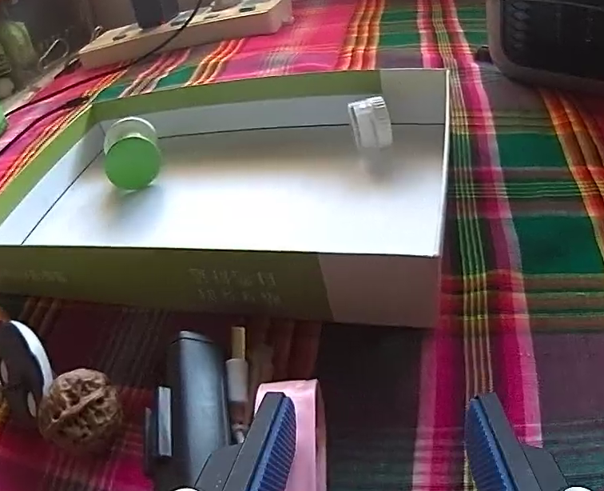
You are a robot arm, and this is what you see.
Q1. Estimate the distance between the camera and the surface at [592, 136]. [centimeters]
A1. 24

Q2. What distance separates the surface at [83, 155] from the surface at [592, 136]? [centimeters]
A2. 32

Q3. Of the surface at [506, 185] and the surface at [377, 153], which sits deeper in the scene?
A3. surface at [377, 153]

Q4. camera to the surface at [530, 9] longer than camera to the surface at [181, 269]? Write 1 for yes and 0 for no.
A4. 1

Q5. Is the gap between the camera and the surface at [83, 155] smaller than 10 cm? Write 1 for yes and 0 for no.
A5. 0

